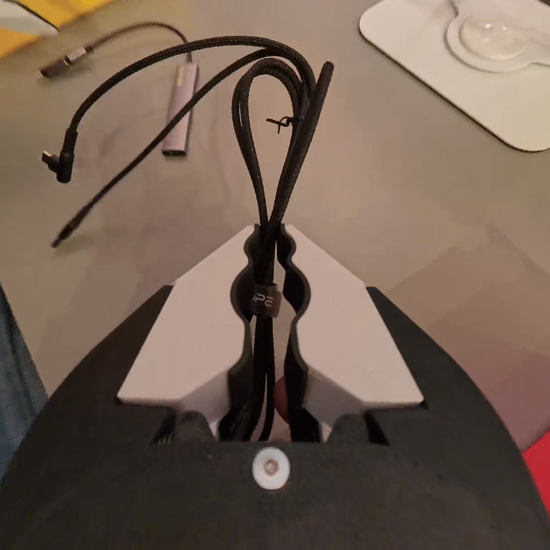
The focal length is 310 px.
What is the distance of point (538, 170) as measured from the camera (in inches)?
10.25

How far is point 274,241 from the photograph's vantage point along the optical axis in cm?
13.9

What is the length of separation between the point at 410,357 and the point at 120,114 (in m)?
0.33

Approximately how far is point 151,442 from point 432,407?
0.06m

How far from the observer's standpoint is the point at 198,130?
0.28 meters

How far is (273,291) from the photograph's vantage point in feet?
0.45

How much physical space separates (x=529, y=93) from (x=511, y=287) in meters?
0.19

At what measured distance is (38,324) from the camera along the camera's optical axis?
9.16 inches

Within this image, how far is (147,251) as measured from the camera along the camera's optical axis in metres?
0.25

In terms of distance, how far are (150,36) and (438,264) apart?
369 millimetres

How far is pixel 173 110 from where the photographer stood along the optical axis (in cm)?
28.0

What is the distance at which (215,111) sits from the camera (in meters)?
0.29

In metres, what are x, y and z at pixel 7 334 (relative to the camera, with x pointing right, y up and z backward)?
(-0.236, -0.051, -0.270)

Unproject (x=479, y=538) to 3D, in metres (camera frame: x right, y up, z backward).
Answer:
(0.028, -0.036, -0.046)

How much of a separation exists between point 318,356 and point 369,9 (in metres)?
0.40

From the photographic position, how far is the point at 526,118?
27.1cm

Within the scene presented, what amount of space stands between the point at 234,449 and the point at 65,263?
0.838 feet

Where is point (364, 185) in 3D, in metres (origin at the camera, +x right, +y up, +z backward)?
(0.076, 0.078, -0.261)
